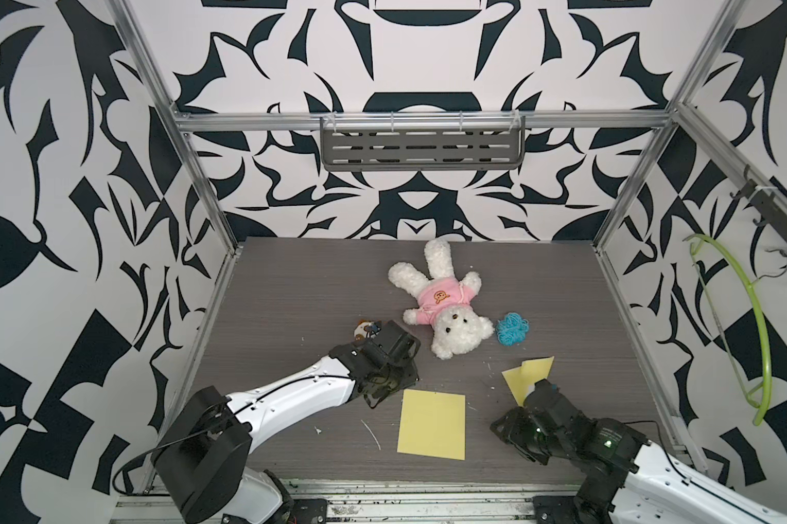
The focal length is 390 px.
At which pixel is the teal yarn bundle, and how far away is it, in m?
(512, 330), 1.000 m
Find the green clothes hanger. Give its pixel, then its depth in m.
(749, 397), 0.689 m
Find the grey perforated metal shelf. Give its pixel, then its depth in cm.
(389, 142), 96.8 cm
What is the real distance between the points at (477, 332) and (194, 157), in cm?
84.7
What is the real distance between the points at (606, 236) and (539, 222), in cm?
21.7
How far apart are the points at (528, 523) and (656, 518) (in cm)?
24.7
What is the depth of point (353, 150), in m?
1.02
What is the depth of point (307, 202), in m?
1.14
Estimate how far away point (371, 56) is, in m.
0.84
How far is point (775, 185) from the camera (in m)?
0.70
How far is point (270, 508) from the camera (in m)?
0.62
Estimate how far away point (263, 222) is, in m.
1.20
